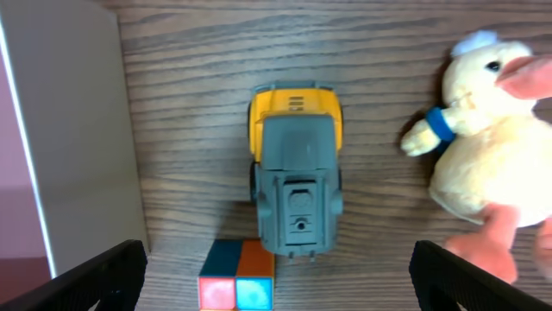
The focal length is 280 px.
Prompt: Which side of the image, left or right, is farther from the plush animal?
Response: Left

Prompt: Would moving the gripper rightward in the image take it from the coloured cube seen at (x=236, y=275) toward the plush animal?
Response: Yes

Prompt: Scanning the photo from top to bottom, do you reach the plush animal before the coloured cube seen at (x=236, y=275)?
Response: Yes

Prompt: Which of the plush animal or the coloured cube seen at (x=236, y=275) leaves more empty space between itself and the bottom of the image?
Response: The plush animal

